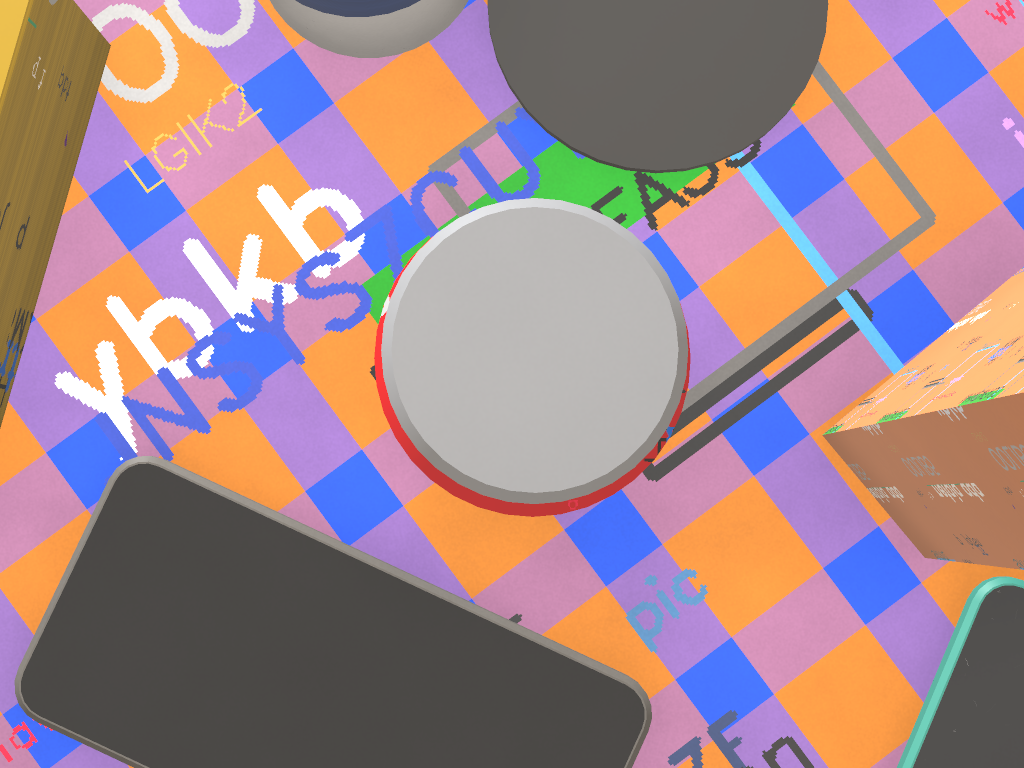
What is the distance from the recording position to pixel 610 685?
45.3 cm

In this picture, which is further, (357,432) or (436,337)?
(357,432)

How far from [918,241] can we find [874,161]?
2.4 centimetres

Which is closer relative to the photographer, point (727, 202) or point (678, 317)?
point (678, 317)

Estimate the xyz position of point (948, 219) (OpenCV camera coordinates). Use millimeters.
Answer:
(114, -43, 471)

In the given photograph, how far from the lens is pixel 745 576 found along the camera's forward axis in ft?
1.522

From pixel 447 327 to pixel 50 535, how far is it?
7.08 inches

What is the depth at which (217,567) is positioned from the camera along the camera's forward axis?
0.454m

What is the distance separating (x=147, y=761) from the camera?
1.479ft

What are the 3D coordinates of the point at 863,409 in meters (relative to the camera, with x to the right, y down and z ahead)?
(0.087, 0.006, 0.447)

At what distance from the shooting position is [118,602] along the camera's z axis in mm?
453

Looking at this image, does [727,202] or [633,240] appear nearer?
[633,240]

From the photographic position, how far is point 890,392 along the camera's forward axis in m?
0.436

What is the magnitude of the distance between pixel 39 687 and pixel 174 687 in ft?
0.111

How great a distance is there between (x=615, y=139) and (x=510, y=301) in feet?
0.494

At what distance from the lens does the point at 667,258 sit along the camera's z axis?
18.47 inches

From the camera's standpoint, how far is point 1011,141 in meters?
0.472
